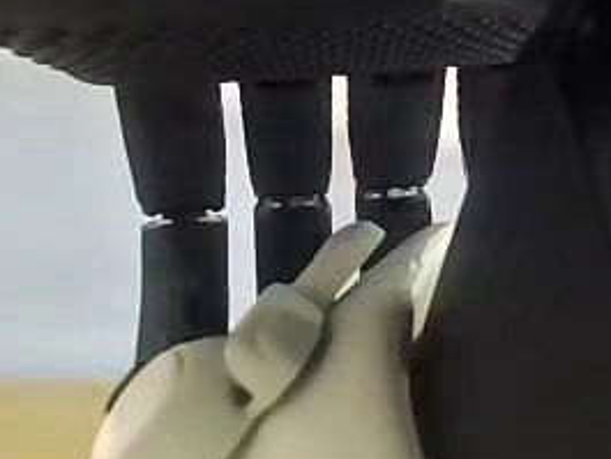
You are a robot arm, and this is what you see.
Q1. What depth would a depth sensor at the camera report for point <589, 303>, in millimetres?
A1. 65 mm

Q2. Which is farther from the spot the photo was taken from, point <164, 28> or point <312, 102>?
A2. Point <312, 102>

Q3. What's the z-distance of point <517, 77> from the camera, in millimetres?
A3. 68 mm

